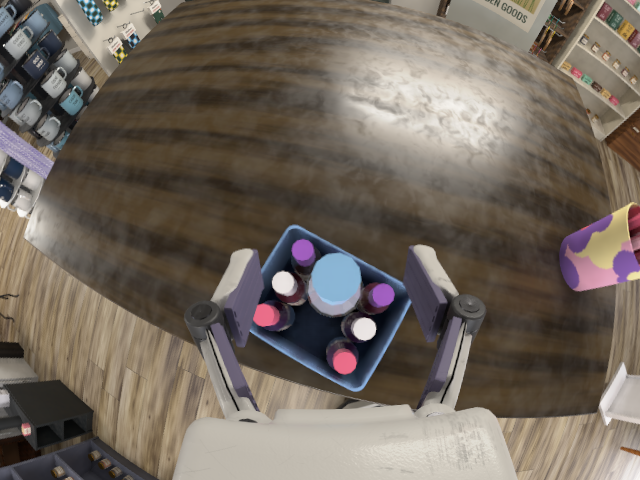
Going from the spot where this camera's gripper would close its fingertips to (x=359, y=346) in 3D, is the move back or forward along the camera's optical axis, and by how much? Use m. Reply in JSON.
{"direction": "forward", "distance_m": 0.179}

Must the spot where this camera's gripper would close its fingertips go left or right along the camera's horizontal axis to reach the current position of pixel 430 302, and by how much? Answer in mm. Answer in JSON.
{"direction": "right", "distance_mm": 38}

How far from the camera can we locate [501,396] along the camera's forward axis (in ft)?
0.933

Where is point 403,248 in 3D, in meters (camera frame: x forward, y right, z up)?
(0.350, 0.109, -0.011)

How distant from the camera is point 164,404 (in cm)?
136.7

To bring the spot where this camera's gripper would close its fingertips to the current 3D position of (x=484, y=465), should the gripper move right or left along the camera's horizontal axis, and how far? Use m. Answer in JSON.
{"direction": "right", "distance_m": 0.025}

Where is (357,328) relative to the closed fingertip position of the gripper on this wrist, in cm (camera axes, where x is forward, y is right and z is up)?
(9.1, 2.5, -5.8)

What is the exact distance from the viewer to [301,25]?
1.638ft

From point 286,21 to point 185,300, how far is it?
0.633 meters

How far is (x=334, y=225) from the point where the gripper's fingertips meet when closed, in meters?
0.230

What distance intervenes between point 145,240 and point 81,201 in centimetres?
21.6

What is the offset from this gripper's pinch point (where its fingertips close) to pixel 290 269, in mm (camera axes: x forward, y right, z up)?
(208, -44, -19)

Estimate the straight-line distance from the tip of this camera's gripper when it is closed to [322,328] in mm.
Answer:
207

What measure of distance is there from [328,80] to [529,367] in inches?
22.65

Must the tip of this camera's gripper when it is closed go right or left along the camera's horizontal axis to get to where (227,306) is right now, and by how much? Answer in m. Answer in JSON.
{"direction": "left", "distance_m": 0.042}

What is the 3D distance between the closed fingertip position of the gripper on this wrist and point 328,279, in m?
0.034

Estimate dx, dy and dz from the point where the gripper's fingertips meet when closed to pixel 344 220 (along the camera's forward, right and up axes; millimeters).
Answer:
(228, 25, 44)

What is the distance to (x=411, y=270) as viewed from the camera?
0.129 metres

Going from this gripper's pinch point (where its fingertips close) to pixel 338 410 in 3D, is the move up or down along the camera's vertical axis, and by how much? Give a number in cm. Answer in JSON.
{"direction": "down", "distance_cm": 2.1}

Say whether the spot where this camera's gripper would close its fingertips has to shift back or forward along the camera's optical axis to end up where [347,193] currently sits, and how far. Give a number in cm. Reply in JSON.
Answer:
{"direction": "forward", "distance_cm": 23.8}
